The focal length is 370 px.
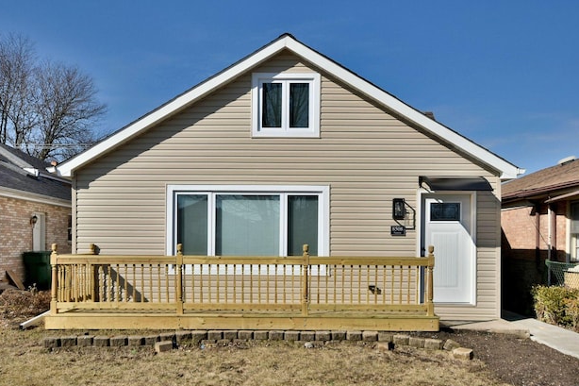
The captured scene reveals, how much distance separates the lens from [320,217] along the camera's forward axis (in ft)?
21.9

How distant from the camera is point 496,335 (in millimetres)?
5850

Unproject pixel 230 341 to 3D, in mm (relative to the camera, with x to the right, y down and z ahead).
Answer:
(-881, 2213, 5559)

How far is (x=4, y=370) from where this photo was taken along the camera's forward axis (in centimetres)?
447

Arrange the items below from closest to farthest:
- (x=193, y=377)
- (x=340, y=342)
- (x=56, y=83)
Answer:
1. (x=193, y=377)
2. (x=340, y=342)
3. (x=56, y=83)

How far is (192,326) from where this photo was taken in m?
5.76

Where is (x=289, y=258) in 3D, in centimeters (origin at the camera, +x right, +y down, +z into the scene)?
(-1, 100, 570)

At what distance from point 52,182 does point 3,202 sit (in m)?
3.63

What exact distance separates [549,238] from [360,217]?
426cm

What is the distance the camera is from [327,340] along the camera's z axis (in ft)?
18.3

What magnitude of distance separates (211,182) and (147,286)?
216 cm

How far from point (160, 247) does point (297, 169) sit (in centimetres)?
283

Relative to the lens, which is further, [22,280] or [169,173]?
[22,280]

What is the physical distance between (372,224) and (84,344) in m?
4.88

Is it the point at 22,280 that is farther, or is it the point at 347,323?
the point at 22,280

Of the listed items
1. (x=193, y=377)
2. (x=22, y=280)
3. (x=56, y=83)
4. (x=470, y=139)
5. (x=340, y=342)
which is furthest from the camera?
(x=56, y=83)

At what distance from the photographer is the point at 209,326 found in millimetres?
5773

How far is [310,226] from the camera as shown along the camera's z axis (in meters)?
6.69

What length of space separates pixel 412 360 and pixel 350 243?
7.45 ft

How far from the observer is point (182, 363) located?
471cm

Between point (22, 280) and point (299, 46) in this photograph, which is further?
point (22, 280)

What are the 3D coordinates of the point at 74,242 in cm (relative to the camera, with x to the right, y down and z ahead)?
(-384, 87, 662)

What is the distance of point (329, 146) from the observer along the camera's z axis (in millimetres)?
6762
